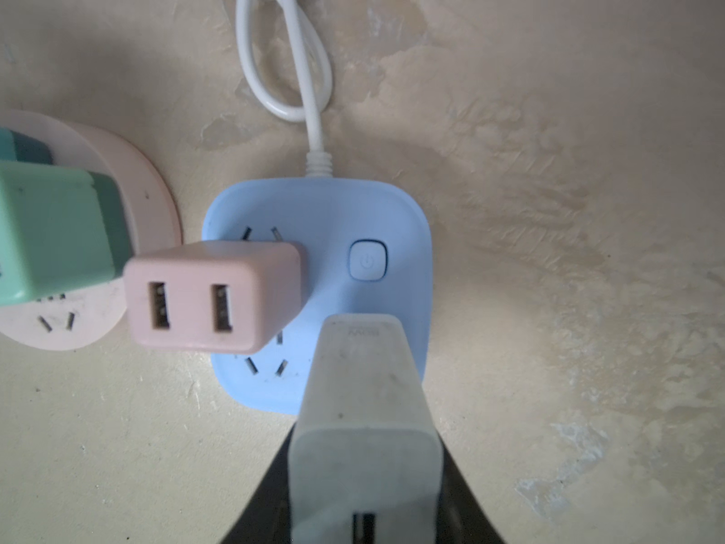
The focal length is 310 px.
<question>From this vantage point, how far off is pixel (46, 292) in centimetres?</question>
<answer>9.5 centimetres</answer>
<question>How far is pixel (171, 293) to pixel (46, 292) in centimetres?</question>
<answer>4.9 centimetres</answer>
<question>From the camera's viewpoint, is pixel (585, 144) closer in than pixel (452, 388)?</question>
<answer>yes</answer>
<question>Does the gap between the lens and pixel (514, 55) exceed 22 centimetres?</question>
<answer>no</answer>
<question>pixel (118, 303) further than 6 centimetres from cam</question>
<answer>yes</answer>
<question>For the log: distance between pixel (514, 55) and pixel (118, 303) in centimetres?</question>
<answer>20.3 centimetres</answer>
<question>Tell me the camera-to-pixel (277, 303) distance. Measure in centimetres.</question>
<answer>9.1 centimetres</answer>
